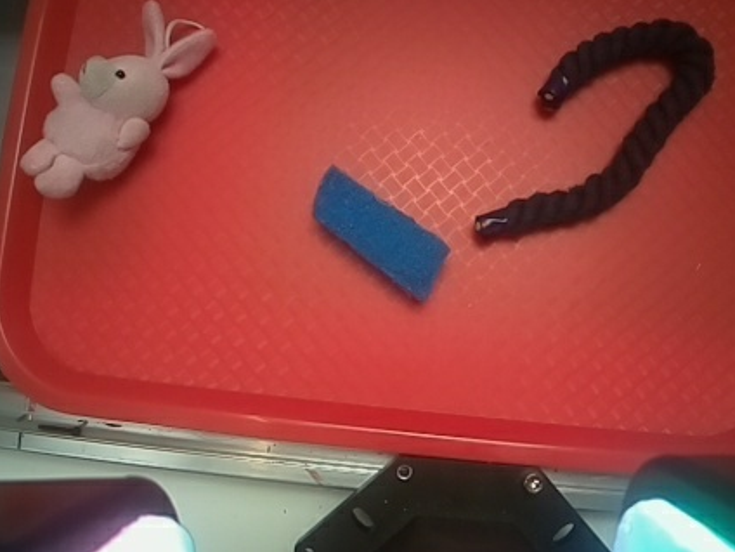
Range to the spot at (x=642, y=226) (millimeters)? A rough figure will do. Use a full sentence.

The camera sees the spot at (x=642, y=226) at a depth of 288 millimetres.

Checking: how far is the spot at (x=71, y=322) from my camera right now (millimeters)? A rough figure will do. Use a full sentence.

The z-distance from the camera to the spot at (x=71, y=322) is 297 millimetres.

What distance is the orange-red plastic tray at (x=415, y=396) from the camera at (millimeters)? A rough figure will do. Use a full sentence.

In this image, the depth of the orange-red plastic tray at (x=415, y=396) is roughly 285 millimetres.

